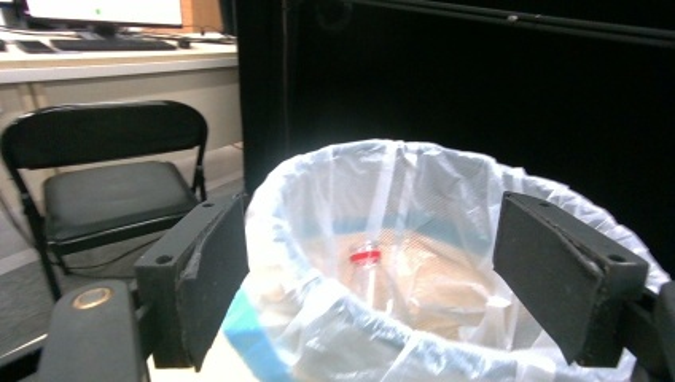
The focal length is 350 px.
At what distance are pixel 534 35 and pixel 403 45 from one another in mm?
468

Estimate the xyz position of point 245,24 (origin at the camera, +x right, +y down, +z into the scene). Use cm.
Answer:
(-36.9, -66.8, 137.9)

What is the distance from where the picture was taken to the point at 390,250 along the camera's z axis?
14.00 inches

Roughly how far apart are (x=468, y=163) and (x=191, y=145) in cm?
91.3

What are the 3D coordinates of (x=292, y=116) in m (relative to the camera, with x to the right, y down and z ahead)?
(-0.238, -0.385, 1.796)

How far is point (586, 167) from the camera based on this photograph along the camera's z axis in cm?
106.6

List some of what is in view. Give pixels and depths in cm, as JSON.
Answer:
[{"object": "bag", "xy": [382, 239], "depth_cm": 35.8}, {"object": "bottle", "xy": [366, 276], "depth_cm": 34.1}]

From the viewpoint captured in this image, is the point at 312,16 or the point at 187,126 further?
the point at 312,16

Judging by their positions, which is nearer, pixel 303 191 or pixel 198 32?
pixel 303 191

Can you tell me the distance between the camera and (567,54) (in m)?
1.017

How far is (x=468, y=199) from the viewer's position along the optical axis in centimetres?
32.6

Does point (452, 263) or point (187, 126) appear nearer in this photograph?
point (452, 263)

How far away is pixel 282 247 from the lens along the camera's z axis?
17.3cm

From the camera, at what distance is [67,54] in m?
1.256

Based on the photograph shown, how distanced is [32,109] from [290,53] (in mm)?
998

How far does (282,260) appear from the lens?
0.165m

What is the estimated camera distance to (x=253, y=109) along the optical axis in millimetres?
1593

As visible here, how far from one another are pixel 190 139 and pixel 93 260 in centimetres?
77.9
